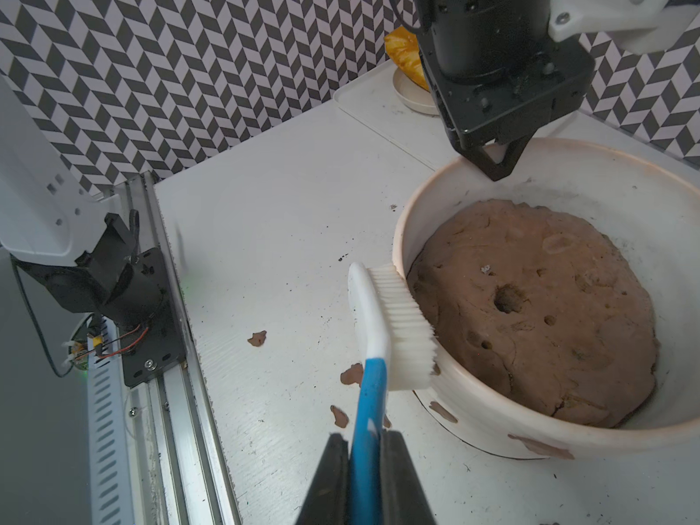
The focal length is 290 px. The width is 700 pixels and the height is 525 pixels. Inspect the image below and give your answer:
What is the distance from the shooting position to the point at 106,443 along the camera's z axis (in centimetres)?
30.3

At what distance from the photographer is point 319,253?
1.332 ft

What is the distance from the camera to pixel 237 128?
0.596 meters

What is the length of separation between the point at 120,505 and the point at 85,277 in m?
0.209

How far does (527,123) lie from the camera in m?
0.167

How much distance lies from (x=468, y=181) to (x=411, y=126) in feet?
1.053

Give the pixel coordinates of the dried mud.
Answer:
[442,411]

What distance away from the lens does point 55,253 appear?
259 millimetres

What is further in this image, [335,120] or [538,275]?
[335,120]

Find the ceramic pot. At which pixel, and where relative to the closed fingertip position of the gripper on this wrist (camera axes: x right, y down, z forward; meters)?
(679, 254), offset (0.215, -0.059, 0.105)

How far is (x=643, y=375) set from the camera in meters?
0.180

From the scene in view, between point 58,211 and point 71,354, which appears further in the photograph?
point 71,354

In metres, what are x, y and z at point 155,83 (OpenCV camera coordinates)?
(-0.319, -0.273, 0.485)

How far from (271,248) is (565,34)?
0.357m

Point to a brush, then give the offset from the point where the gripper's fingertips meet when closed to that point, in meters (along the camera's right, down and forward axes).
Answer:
[388, 318], offset (0.013, -0.032, 0.030)

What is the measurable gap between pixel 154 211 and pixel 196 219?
8.5cm

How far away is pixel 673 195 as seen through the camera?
0.199 meters

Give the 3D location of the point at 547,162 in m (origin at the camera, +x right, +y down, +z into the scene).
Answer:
(0.157, -0.074, 0.239)

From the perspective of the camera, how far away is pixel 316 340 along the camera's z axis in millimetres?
340

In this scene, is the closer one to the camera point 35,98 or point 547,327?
point 547,327
